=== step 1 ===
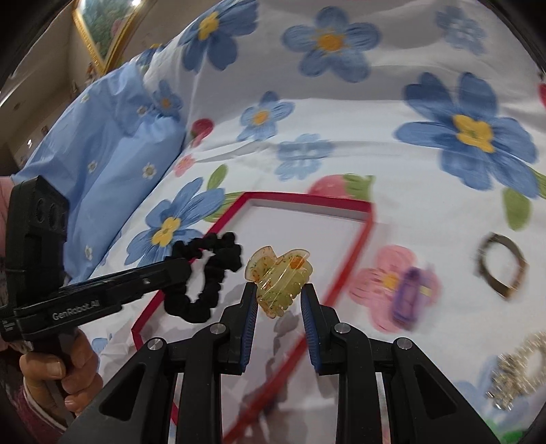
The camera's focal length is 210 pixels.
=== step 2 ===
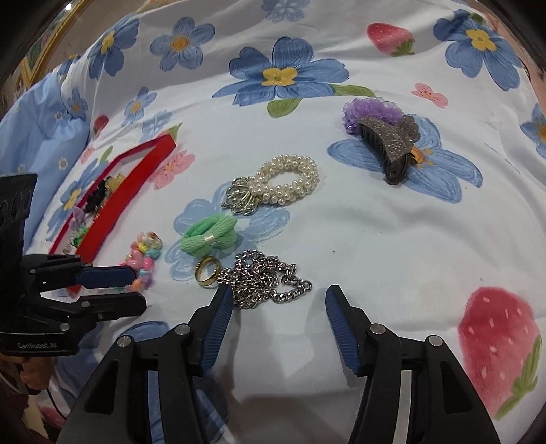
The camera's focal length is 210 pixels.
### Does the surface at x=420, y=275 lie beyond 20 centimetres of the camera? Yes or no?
No.

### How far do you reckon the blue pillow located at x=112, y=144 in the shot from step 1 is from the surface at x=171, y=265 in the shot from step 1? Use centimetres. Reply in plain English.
From the blue pillow located at x=112, y=144 in the shot from step 1 to the surface at x=171, y=265 in the shot from step 1 it is 76.1 centimetres.

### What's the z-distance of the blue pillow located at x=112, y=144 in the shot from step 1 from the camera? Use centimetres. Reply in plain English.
From where the picture was taken, the blue pillow located at x=112, y=144 in the shot from step 1 is about 55.1 centimetres away.

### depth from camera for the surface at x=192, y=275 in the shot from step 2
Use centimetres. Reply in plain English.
The surface at x=192, y=275 in the shot from step 2 has a depth from the camera of 15.2 centimetres.

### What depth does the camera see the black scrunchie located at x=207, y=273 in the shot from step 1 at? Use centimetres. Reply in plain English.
The black scrunchie located at x=207, y=273 in the shot from step 1 has a depth from the camera of 17.8 centimetres.

